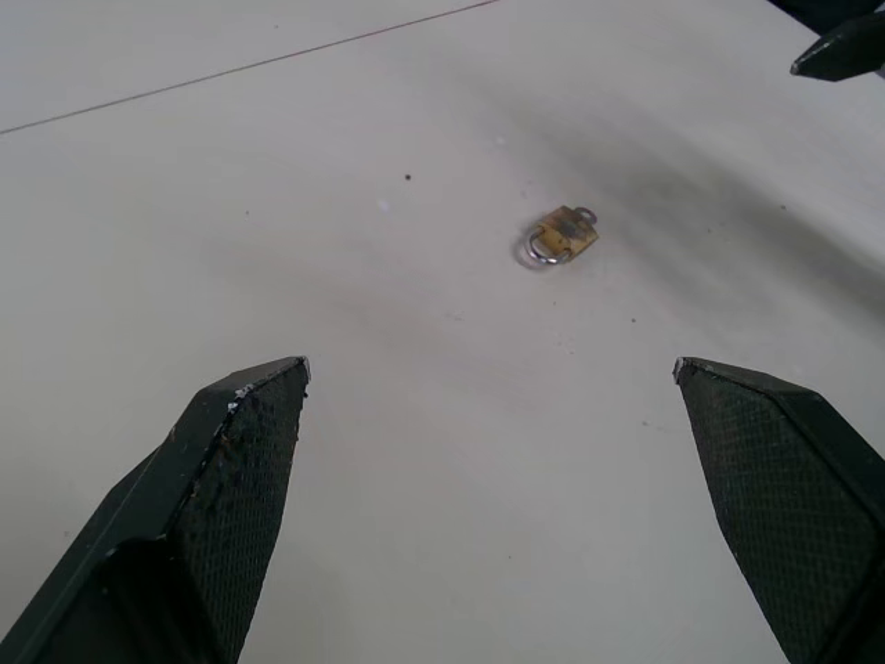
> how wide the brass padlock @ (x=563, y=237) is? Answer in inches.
1 inch
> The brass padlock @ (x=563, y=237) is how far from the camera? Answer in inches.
9 inches
